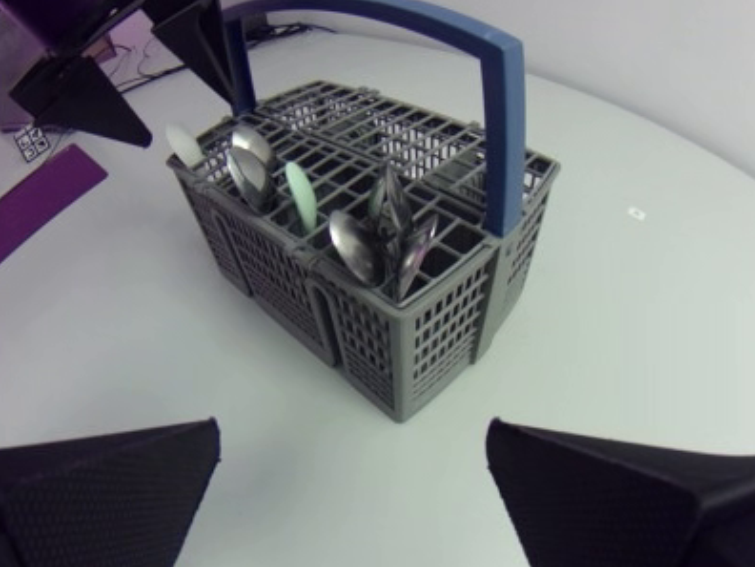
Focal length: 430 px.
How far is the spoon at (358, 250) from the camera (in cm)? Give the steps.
Real size ≈ 3.5 cm
Edge pixels: (330, 214), (382, 280)
Size in the image = √((382 − 330)² + (280 − 214)²) = 84 px
Distance = focal length × real size / size in the image = 430 × 3.5 / 84 = 17.9 cm
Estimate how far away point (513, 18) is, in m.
0.537
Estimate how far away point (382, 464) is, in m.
0.252
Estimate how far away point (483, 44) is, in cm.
13.0
